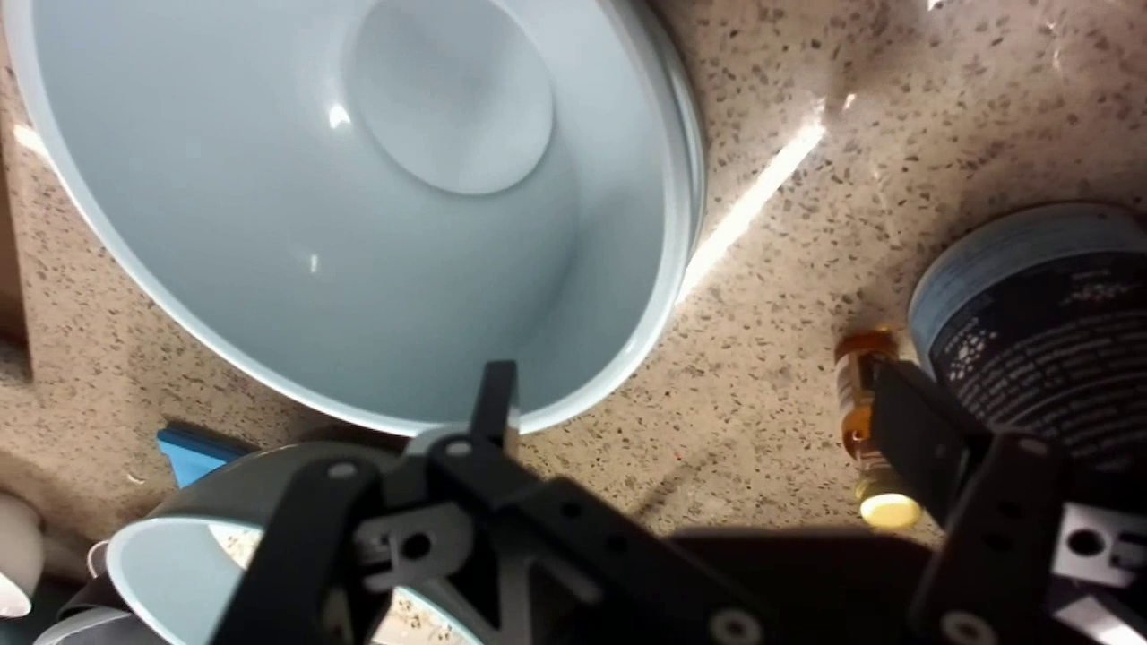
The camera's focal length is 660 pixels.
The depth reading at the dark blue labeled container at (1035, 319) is 19 cm.
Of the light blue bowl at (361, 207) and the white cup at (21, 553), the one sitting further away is the white cup.
